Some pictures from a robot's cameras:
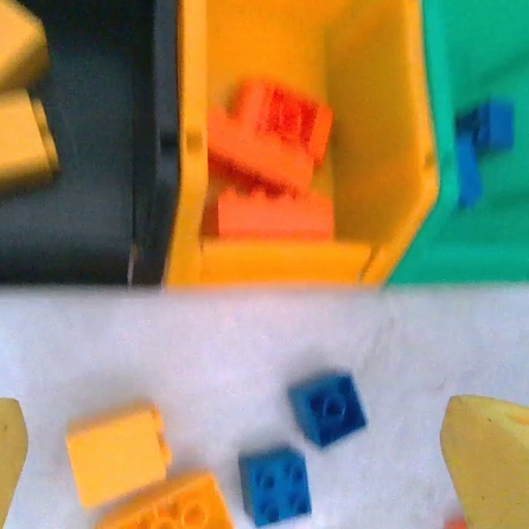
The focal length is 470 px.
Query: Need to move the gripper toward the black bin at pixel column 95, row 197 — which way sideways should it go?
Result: Left
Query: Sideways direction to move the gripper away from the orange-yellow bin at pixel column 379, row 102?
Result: Left
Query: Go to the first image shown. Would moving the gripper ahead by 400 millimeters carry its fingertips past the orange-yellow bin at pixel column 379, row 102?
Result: Yes
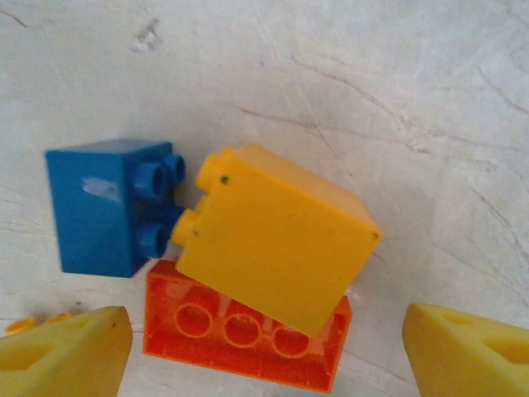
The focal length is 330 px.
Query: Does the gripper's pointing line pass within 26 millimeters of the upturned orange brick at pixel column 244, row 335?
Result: Yes
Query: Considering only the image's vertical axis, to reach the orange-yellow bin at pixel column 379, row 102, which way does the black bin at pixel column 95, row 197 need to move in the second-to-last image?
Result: Up
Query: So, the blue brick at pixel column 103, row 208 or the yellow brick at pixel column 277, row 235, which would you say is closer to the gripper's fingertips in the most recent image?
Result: The yellow brick
